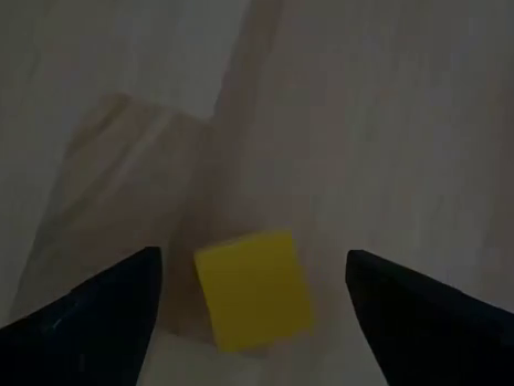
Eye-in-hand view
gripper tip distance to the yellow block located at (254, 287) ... 0.01 meters.
